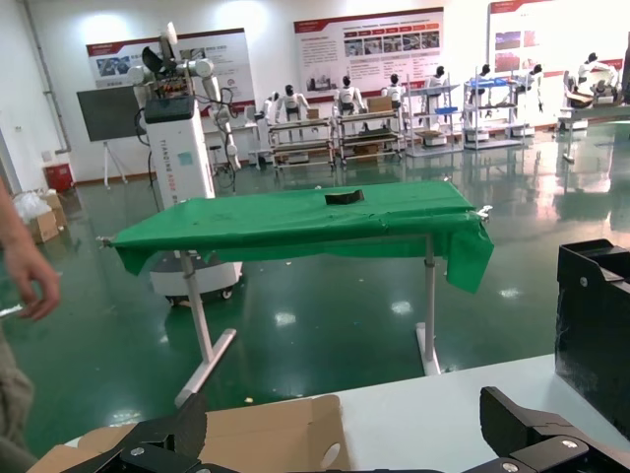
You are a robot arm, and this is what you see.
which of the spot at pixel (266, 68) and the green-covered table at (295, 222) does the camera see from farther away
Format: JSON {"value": "spot at pixel (266, 68)"}
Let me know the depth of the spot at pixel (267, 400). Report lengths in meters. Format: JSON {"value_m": 1.529}
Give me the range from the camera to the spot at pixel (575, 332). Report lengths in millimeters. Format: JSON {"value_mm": 435}
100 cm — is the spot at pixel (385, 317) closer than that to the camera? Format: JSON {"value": false}
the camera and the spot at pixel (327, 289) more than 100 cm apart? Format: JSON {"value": true}
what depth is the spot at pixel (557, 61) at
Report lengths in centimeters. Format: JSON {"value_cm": 550.2}
